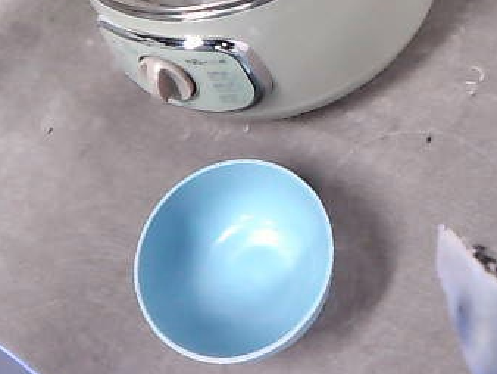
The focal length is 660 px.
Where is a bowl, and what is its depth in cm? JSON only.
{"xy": [234, 255], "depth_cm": 42.6}
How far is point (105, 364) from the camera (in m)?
0.432
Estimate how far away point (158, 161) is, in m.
0.498
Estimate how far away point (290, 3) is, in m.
0.361
